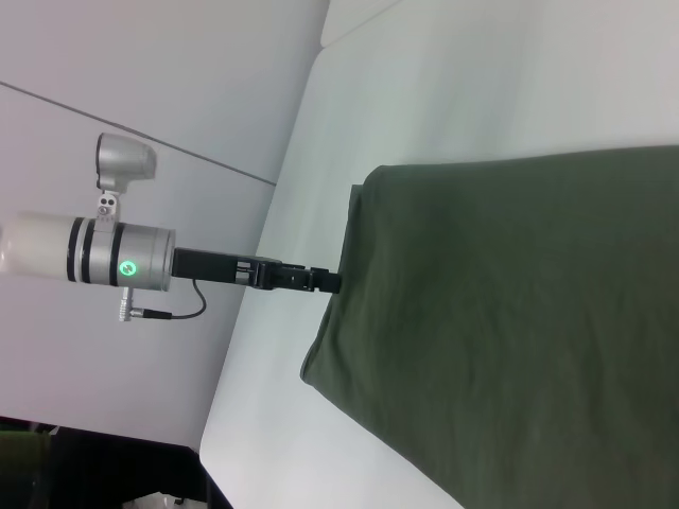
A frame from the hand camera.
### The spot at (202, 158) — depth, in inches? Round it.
36

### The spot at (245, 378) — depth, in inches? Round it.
33

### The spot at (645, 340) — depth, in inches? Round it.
13

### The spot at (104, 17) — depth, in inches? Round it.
34

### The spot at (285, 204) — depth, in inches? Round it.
35

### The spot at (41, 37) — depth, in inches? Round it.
32

